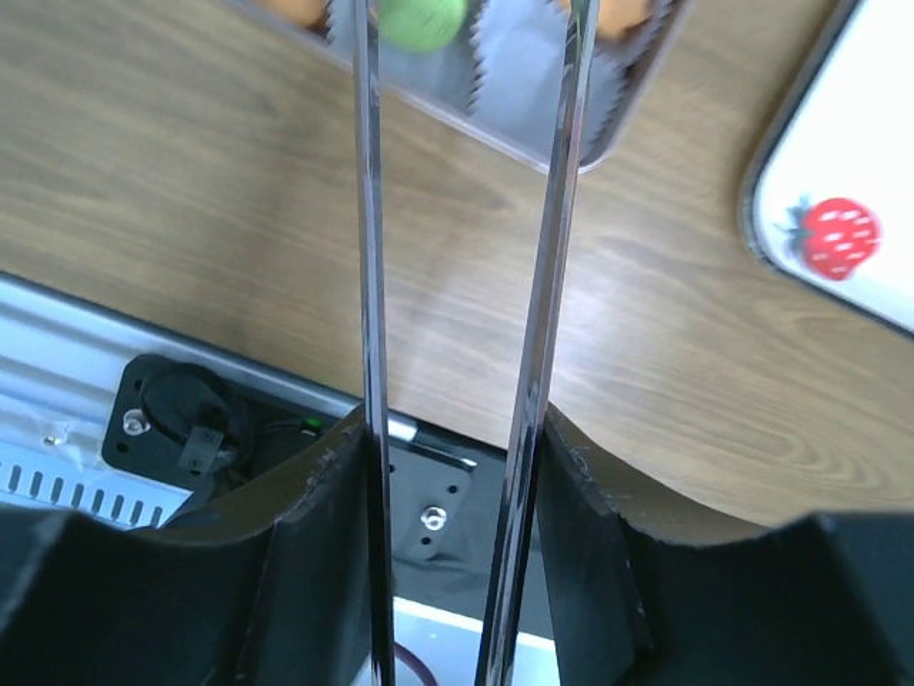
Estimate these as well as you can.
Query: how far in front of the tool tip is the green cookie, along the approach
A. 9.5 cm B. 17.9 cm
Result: B
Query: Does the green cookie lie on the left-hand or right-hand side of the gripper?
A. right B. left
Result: B
